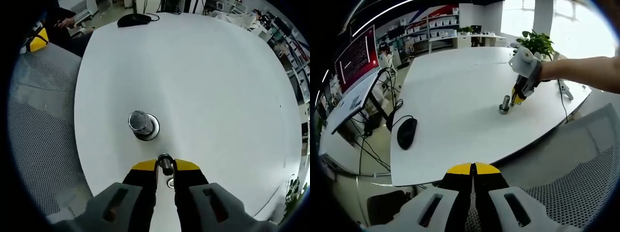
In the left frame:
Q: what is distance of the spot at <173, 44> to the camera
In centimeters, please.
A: 20 centimetres.
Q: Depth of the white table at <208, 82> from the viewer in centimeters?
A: 17 centimetres.
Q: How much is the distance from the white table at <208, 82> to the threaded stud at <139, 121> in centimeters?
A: 16 centimetres.
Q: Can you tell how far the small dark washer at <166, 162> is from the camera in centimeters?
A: 12 centimetres.
